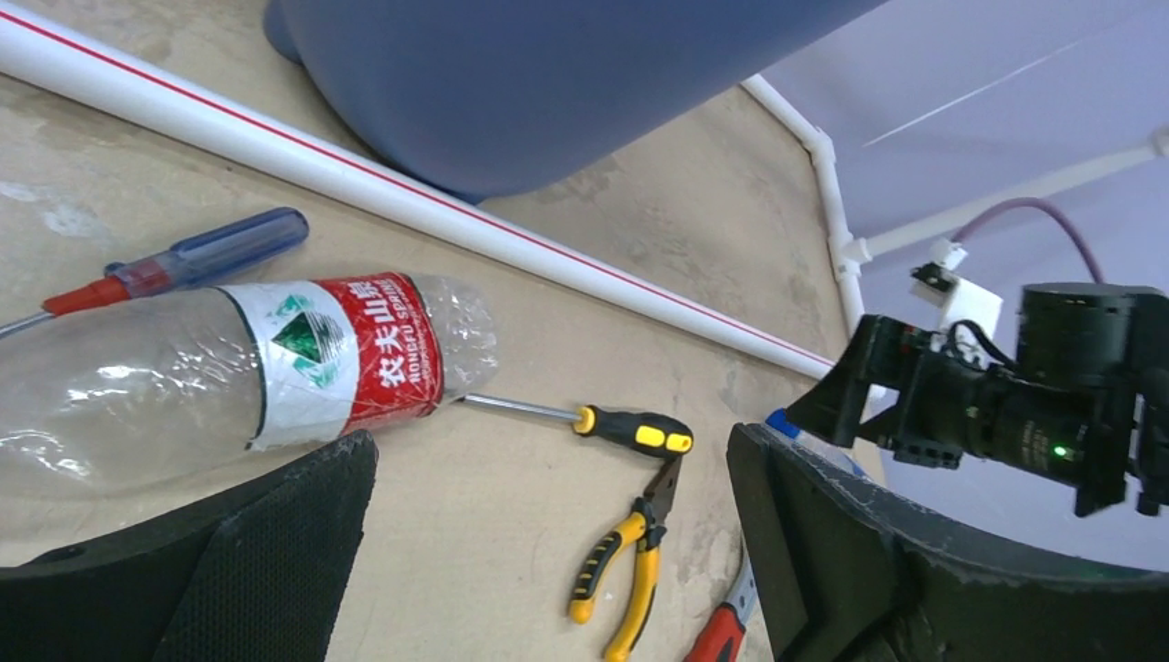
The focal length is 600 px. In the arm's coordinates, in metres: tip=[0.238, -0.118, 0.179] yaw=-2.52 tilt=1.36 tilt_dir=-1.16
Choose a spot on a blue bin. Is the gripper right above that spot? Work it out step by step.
Blue bin: at (492, 90)
Where the gripper would land: (300, 506)
Error right in the image ≈ 0.005 m
Error up in the image ≈ 0.165 m
Image right, in the arm's axes = (cos(yaw), sin(yaw)) = (cos(-2.52), sin(-2.52)) = (-0.813, -0.582)
Image up, in the arm's axes = (-sin(yaw), cos(yaw)) = (0.582, -0.813)
Move = error right × image right + error up × image up = 0.005 × (-0.813, -0.582) + 0.165 × (0.582, -0.813) = (0.092, -0.137) m
New position = tip + move = (0.238, -0.118) + (0.092, -0.137) = (0.330, -0.255) m
Length of the move = √(0.092² + (-0.137)²) = 0.165 m
Lined up (within 0.02 m)? 0.165 ≥ 0.02, so no
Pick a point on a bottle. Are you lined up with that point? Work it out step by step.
Bottle: at (164, 382)
Where the gripper would land: (300, 506)
Error right in the image ≈ -0.069 m
Error up in the image ≈ 0.024 m
Image right, in the arm's axes = (cos(yaw), sin(yaw)) = (cos(-2.52), sin(-2.52)) = (-0.813, -0.582)
Image up, in the arm's axes = (-sin(yaw), cos(yaw)) = (0.582, -0.813)
Move = error right × image right + error up × image up = -0.069 × (-0.813, -0.582) + 0.024 × (0.582, -0.813) = (0.070, 0.021) m
New position = tip + move = (0.238, -0.118) + (0.070, 0.021) = (0.308, -0.097) m
Length of the move = √(0.070² + 0.021²) = 0.073 m
Lined up (within 0.02 m)? 0.073 ≥ 0.02, so no
